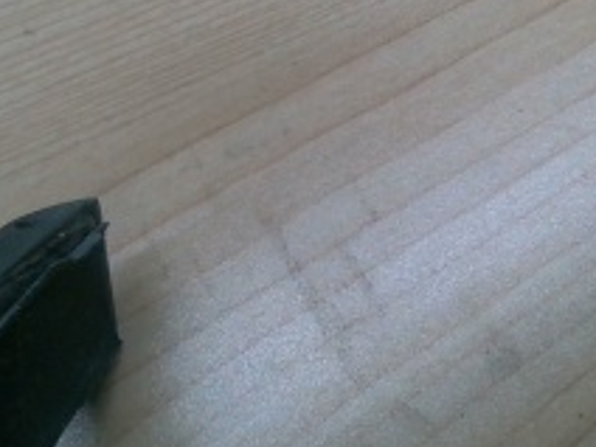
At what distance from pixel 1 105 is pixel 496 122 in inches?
3.72

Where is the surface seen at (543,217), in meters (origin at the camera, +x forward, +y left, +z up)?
(0.103, -0.043, 0.001)

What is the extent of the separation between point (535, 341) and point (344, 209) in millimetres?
38

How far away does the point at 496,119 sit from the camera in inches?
4.37

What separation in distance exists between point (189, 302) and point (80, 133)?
0.040 metres

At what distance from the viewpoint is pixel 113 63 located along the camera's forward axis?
12.2cm

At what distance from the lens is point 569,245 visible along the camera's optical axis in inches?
3.96

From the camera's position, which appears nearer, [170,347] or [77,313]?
[77,313]

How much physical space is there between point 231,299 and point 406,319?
2.8cm

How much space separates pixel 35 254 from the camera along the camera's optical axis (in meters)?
0.072

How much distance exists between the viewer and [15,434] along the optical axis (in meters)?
0.068

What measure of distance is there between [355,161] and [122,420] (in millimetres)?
57

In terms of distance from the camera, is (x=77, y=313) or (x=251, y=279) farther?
(x=251, y=279)

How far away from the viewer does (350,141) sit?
111 mm

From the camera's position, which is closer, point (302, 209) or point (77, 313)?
point (77, 313)

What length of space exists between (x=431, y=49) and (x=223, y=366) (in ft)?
0.234

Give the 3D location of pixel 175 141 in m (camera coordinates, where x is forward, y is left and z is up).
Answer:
(0.114, 0.022, 0.015)

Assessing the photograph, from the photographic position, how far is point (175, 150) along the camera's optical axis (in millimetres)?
113

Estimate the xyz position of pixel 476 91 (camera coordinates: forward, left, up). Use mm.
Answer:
(114, -34, 25)

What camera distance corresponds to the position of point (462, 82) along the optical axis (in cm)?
11.5

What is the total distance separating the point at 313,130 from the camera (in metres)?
0.113
